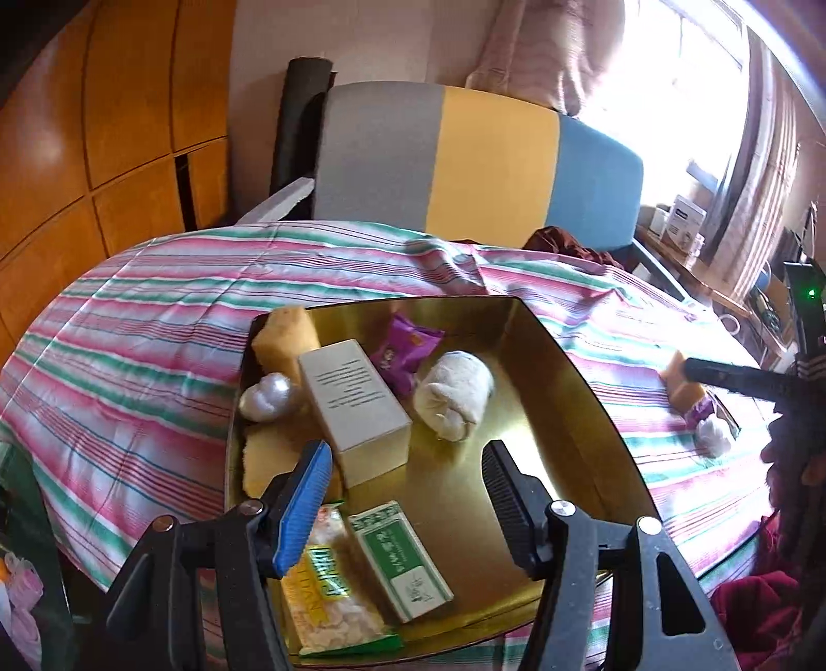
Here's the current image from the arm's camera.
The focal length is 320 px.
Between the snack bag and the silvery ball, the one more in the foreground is the snack bag.
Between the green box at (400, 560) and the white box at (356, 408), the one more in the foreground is the green box.
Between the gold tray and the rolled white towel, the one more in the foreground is the rolled white towel.
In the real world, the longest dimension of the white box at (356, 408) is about 10.6 centimetres.
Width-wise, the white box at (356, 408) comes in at 5.2 centimetres.
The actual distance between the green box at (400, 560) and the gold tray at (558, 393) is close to 20.7 centimetres.
